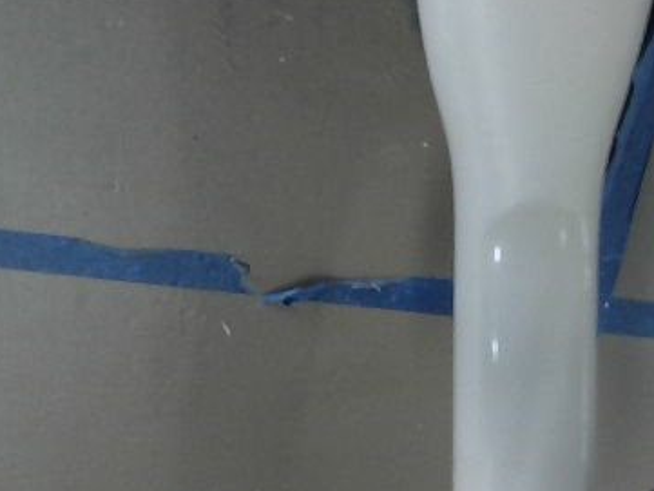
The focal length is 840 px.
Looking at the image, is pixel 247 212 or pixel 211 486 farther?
pixel 211 486

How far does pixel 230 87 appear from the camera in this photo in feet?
0.598

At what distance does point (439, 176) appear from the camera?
189 mm

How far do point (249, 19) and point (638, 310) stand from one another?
0.115 meters

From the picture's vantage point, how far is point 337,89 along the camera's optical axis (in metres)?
0.182

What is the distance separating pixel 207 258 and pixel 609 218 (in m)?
0.095

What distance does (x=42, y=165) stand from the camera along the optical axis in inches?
7.52

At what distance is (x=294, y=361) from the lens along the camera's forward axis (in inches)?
8.30

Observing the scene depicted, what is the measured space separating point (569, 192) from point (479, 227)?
15 mm

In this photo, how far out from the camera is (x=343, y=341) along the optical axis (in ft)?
0.683

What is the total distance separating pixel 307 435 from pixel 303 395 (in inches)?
0.48

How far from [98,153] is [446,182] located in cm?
7.8

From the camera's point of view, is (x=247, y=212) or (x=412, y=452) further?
(x=412, y=452)

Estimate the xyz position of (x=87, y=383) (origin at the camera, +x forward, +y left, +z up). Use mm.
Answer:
(215, 60, -34)

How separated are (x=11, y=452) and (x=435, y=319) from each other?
115 mm

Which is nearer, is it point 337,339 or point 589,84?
point 589,84

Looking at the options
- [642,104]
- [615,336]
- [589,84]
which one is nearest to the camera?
[589,84]

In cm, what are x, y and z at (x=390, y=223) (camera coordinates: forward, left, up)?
(19.5, -1.5, 0.5)

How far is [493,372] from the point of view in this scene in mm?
134

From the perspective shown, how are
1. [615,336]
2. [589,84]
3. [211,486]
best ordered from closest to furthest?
[589,84] → [615,336] → [211,486]

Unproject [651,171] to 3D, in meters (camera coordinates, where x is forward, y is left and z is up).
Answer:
(0.187, -0.074, 0.017)

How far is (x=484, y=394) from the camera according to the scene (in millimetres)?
135

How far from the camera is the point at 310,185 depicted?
191 millimetres
